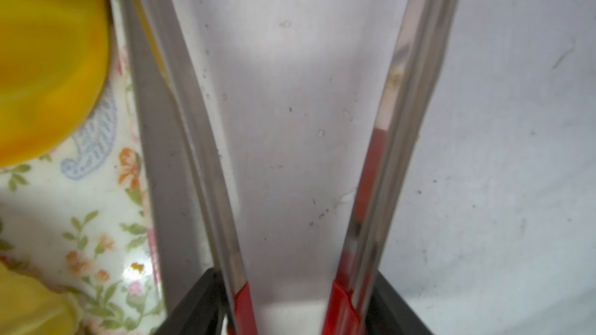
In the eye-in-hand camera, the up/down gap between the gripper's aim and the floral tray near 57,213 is 1 in up.
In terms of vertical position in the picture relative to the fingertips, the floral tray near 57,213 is further up.
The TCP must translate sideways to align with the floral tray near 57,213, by 3 in left.
